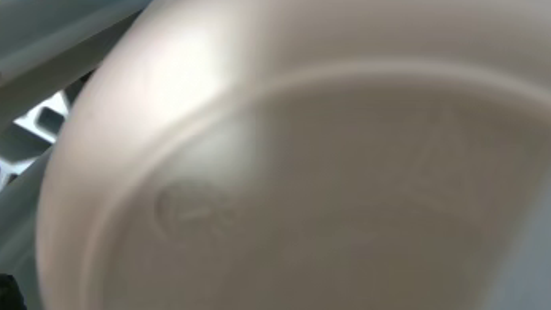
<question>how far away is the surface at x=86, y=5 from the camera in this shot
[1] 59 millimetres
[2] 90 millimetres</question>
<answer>[2] 90 millimetres</answer>
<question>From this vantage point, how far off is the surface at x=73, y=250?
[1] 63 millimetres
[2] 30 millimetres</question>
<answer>[1] 63 millimetres</answer>
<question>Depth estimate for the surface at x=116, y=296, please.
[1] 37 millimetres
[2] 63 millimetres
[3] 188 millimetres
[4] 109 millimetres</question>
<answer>[2] 63 millimetres</answer>
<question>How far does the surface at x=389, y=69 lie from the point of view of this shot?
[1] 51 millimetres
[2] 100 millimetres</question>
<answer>[1] 51 millimetres</answer>
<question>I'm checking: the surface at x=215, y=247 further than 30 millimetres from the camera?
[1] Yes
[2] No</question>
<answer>[1] Yes</answer>
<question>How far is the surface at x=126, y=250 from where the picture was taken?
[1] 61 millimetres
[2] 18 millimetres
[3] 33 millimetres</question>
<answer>[1] 61 millimetres</answer>
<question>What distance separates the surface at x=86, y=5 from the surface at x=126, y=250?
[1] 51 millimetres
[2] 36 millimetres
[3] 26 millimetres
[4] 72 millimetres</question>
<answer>[1] 51 millimetres</answer>
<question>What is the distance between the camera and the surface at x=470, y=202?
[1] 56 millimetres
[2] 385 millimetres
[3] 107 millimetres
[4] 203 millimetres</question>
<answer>[1] 56 millimetres</answer>
